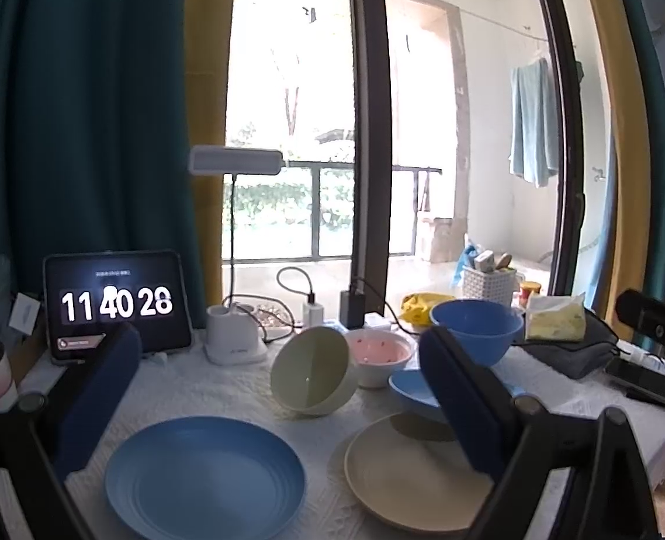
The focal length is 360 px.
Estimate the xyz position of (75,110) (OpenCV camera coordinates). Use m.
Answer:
(-0.419, -0.258, 0.435)

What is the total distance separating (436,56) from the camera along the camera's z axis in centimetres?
217.2

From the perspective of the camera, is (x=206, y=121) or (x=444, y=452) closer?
(x=444, y=452)

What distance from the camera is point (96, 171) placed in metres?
0.493

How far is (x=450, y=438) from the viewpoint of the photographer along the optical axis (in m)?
0.382

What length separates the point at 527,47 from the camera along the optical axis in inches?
77.95

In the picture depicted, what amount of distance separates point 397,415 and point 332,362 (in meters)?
0.117

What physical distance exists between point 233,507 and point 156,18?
673 millimetres

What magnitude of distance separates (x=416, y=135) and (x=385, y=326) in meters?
1.976

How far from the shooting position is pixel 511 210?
2.593 meters

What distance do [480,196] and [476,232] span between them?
270mm

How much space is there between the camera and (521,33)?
2.007 m

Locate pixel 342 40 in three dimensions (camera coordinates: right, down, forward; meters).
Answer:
(0.113, -1.467, 1.983)

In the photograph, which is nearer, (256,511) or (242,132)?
(256,511)

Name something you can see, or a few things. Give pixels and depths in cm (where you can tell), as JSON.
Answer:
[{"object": "large blue bowl", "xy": [475, 331]}, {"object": "round blue plate", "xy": [204, 483], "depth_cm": 30.1}, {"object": "tablet clock", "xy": [114, 305], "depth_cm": 50.2}, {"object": "beige plate", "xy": [416, 476], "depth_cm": 33.2}, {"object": "pink bowl", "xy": [378, 355], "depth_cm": 58.0}, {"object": "cream bowl", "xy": [312, 378], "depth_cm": 49.1}]

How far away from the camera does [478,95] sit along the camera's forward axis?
2.276m

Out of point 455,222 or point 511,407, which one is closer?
point 511,407

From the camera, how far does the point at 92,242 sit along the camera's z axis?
1.686ft
